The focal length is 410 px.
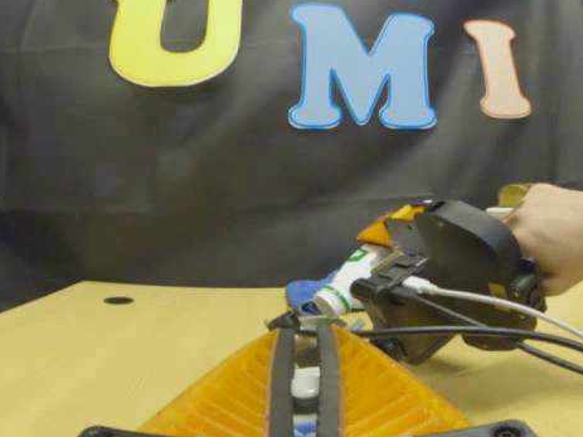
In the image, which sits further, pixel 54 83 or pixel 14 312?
pixel 54 83

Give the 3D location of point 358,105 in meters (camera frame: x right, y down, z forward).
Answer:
(0.146, -0.278, 0.845)

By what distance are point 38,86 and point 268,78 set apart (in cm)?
54.8

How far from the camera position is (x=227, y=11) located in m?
0.800

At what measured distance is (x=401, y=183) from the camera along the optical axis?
0.872m

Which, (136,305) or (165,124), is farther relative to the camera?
(165,124)

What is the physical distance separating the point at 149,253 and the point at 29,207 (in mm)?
313

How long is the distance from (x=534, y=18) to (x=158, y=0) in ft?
3.360

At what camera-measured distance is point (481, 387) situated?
348 millimetres

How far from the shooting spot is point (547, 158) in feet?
2.906

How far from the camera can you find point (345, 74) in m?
0.836

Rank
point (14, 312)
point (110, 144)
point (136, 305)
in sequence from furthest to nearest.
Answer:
point (110, 144)
point (136, 305)
point (14, 312)

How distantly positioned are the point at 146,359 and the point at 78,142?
22.82 inches

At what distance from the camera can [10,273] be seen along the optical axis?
0.802m

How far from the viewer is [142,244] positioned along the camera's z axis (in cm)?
84.0

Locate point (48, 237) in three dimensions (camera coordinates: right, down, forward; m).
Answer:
(-0.554, 0.072, 0.811)

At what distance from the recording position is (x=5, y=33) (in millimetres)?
726

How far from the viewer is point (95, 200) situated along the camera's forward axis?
2.668 ft

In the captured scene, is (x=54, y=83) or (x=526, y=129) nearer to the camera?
(x=54, y=83)

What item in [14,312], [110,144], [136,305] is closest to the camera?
[14,312]

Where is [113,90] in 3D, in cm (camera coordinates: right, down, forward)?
(-39.5, -30.4, 78.7)

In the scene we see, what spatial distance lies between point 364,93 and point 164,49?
465 millimetres

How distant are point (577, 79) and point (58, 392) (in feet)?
4.209
